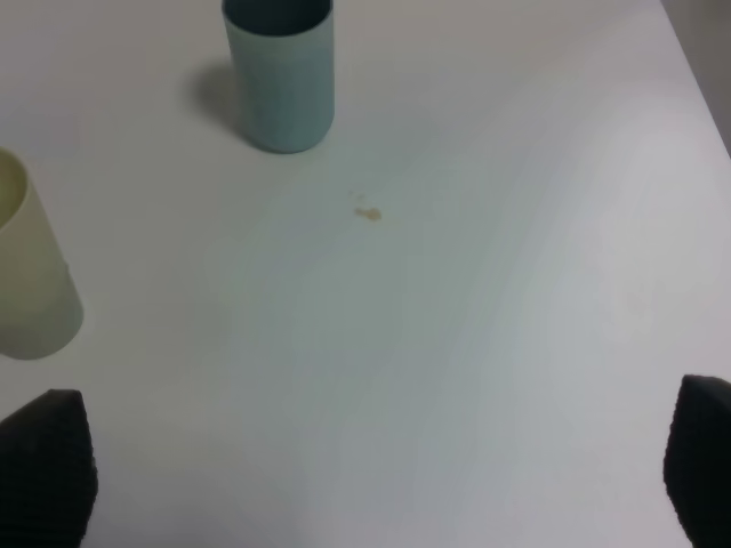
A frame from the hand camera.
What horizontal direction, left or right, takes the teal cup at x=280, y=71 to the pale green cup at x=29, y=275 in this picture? left
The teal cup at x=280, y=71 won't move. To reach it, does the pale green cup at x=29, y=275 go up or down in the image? up
